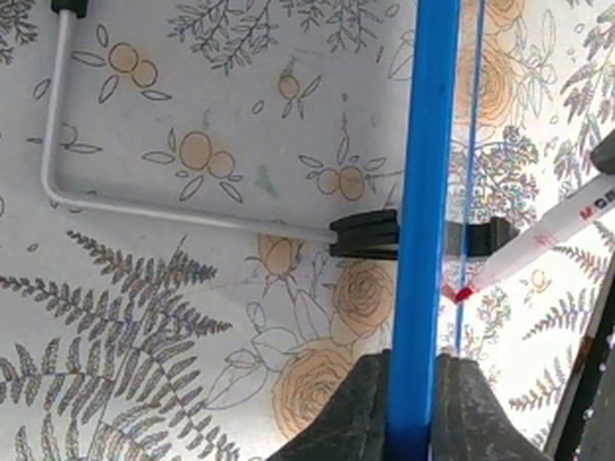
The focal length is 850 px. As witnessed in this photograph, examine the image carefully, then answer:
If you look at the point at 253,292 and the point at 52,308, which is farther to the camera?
the point at 253,292

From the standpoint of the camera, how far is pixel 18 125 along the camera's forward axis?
0.269 metres

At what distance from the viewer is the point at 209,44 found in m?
0.297

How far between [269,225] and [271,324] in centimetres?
3.5

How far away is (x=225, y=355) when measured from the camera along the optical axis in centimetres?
29.5

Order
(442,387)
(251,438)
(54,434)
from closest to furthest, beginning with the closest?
1. (442,387)
2. (54,434)
3. (251,438)

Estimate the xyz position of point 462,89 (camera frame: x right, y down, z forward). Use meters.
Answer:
(0.065, -0.058, 0.349)

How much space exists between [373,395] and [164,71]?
0.641 feet

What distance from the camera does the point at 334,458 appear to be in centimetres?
9.4

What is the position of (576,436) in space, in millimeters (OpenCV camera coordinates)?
(123, 94, 371)

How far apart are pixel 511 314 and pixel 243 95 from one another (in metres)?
0.147

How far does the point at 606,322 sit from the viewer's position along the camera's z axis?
15.08 inches

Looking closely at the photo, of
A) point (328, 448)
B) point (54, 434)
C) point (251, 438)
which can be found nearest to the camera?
point (328, 448)

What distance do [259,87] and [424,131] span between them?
19.9 cm

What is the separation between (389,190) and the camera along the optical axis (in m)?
0.329

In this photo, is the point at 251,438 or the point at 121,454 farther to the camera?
the point at 251,438

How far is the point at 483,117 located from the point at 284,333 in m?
0.128

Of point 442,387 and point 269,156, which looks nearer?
point 442,387

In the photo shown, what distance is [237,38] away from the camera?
302mm

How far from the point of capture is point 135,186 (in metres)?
0.284

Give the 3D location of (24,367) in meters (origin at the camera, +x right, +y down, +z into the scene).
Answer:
(-0.083, 0.041, 0.265)

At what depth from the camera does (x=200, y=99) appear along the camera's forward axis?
29.5 centimetres

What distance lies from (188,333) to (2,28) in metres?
0.108
